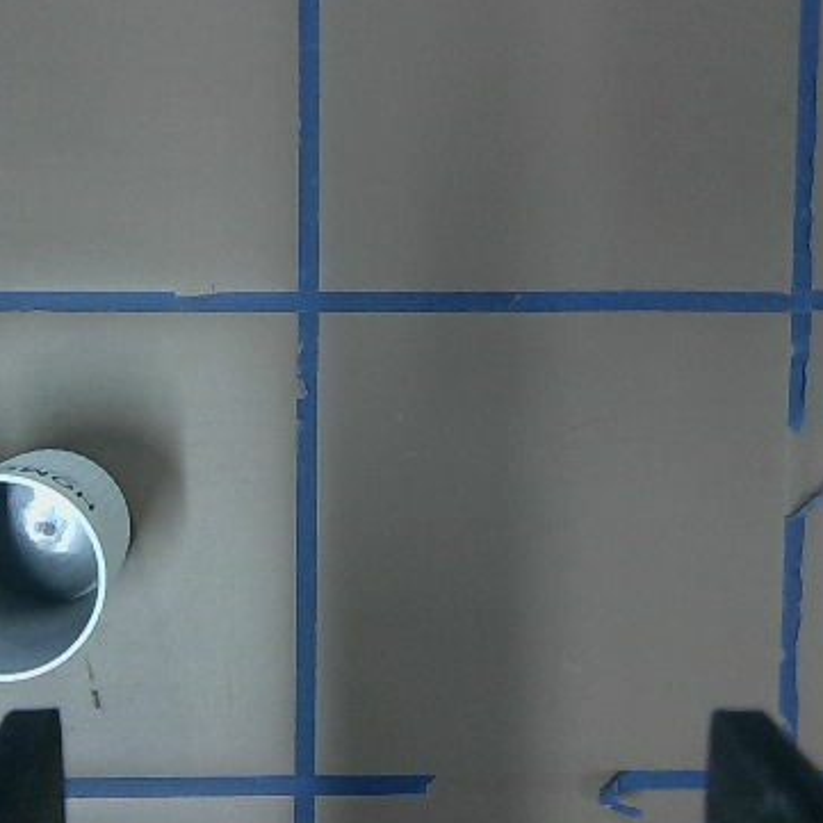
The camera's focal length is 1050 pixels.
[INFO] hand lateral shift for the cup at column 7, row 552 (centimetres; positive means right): -15.3
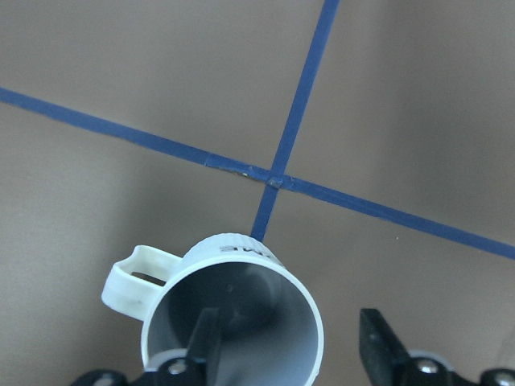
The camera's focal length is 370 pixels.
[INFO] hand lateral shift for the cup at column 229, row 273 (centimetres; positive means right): -3.4
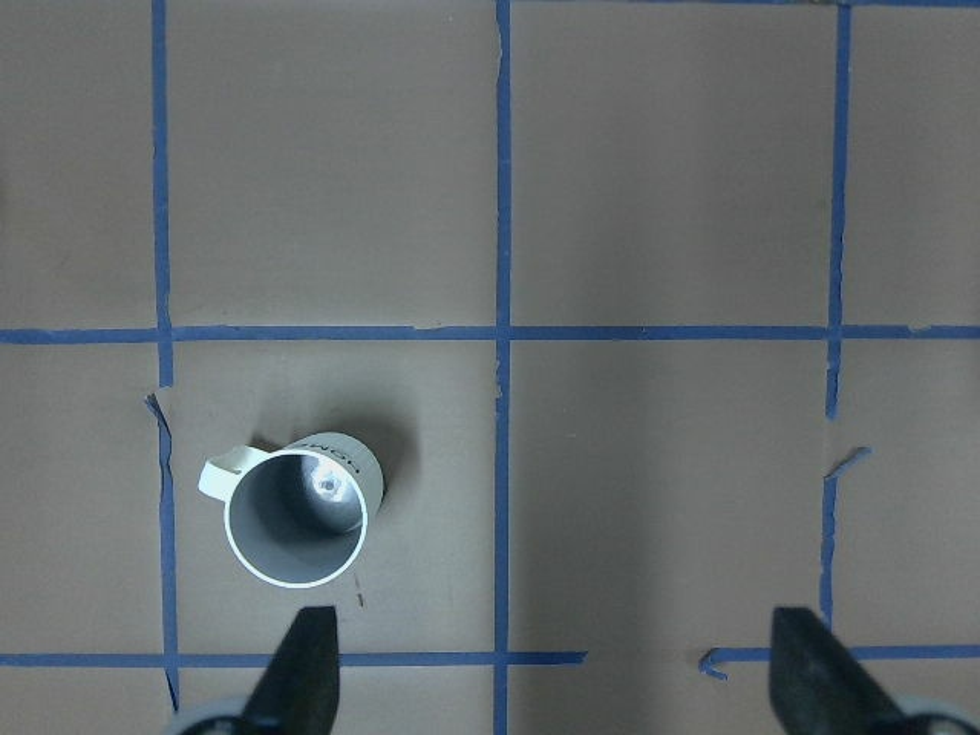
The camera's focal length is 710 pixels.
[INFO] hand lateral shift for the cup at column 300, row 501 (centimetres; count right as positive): -15.3
